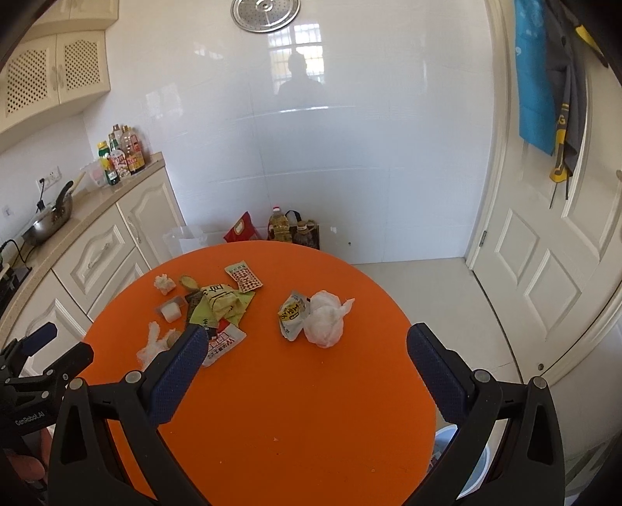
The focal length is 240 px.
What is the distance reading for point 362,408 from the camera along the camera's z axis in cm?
20.5

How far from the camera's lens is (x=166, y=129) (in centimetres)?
92.0

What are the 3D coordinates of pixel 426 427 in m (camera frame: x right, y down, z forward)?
(0.123, 0.172, 0.174)

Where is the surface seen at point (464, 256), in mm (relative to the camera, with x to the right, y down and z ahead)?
(1046, 2, 1326)

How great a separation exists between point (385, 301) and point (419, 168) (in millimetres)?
961

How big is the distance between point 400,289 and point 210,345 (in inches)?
45.34

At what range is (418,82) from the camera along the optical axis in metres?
0.753

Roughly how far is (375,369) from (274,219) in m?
1.002

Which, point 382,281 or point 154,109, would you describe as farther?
point 382,281

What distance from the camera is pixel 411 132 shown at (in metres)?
0.909

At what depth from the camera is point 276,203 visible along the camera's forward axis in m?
1.176

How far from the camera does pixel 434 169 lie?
100.6cm

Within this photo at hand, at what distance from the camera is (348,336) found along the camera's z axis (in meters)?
0.278

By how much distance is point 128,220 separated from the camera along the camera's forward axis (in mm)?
820

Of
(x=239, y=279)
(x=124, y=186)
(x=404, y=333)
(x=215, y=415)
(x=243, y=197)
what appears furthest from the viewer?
(x=243, y=197)

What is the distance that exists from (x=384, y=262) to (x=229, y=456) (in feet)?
4.449

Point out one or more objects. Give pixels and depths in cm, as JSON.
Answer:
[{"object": "knotted white bag", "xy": [325, 319], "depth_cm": 25.3}]
